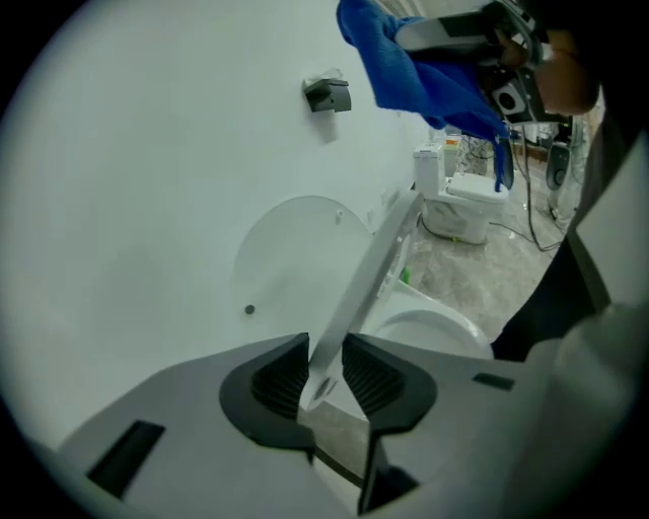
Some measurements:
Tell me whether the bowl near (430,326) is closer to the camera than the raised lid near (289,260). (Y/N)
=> N.
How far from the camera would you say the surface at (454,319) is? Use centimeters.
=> Approximately 34.8 cm.
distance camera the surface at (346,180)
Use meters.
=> Approximately 0.710 m.
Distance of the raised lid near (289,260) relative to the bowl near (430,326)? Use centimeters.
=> Approximately 49.6 cm.
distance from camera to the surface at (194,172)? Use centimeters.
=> Approximately 28.9 cm.
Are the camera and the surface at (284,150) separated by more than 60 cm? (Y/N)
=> N.
